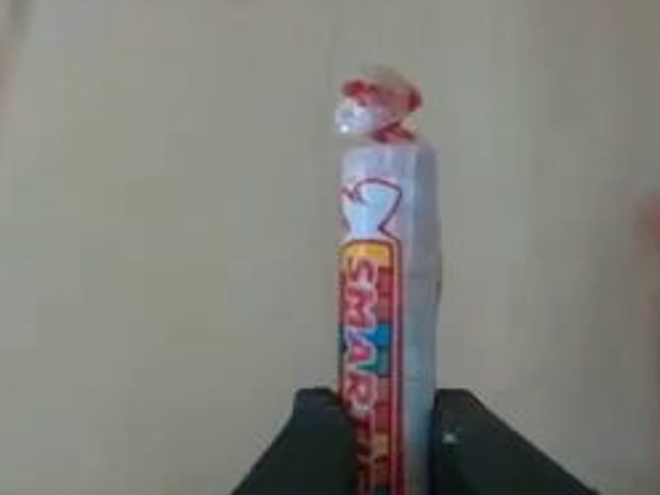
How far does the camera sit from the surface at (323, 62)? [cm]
15.2 centimeters

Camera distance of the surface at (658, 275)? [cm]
13.4 centimeters

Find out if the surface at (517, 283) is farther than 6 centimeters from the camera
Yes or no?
yes

